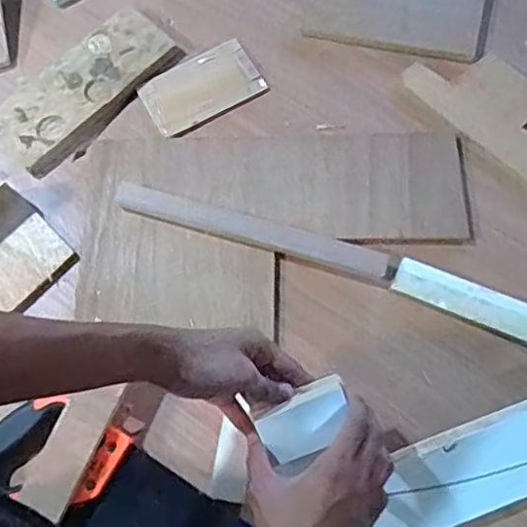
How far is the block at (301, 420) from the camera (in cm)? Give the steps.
Edges: (265, 449), (347, 395)
Physical size ~ 8.3 cm
Apparent size = sqrt((347 - 265)**2 + (449 - 395)**2) = 98 px
Focal length ~ 630 px
Depth = focal length * physical size / apparent size = 630 * 8.3 / 98 = 53.4 cm
